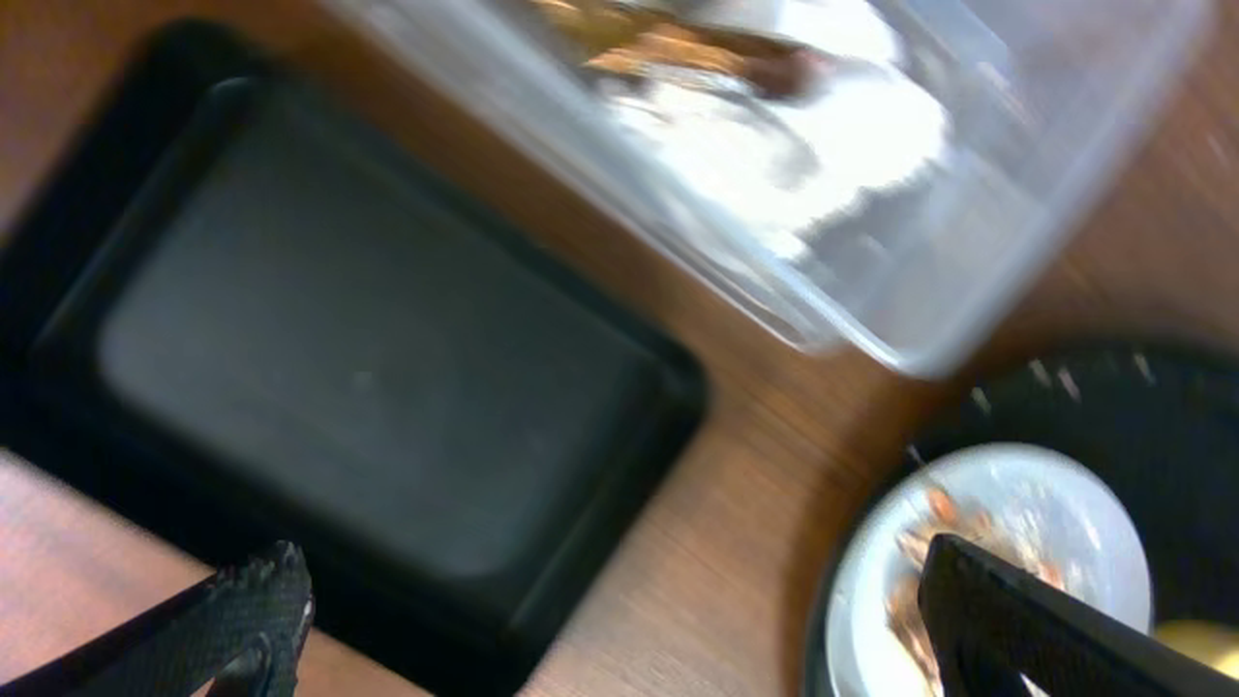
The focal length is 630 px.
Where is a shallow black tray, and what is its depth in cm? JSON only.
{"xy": [312, 366], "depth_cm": 29.0}
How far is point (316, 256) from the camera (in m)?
0.286
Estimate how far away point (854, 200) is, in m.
0.309
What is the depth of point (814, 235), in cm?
31.5
